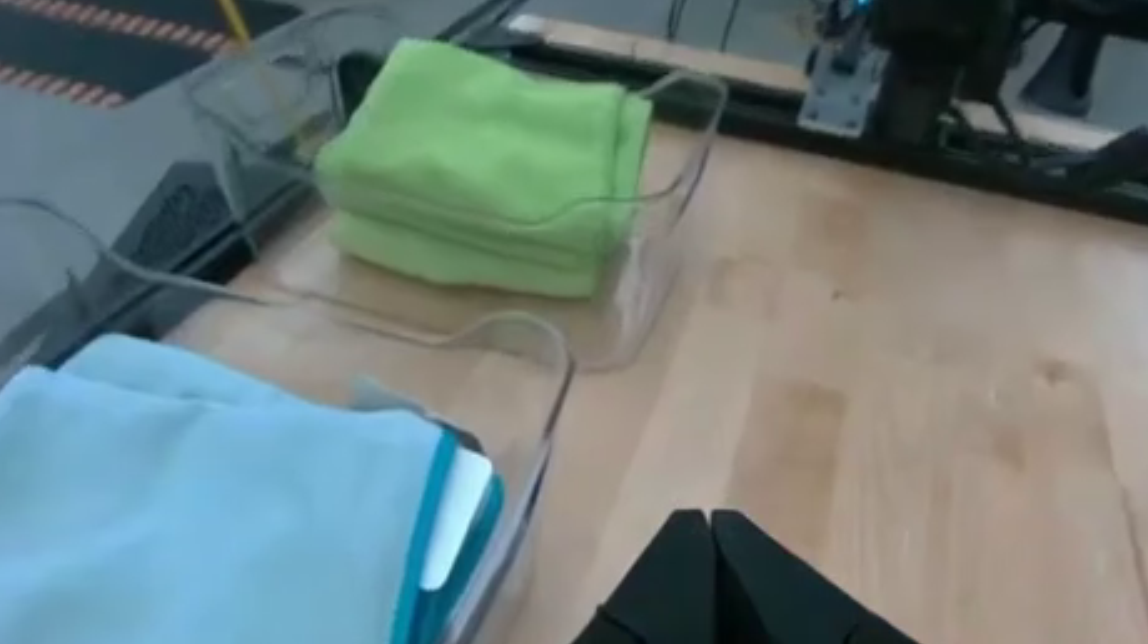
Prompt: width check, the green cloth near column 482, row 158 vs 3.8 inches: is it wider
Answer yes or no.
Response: yes

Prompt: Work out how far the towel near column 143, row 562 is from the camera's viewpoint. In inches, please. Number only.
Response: 10.5

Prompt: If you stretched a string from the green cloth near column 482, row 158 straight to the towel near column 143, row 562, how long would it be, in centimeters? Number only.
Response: 25.8

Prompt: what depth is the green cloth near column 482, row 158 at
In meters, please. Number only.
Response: 0.427

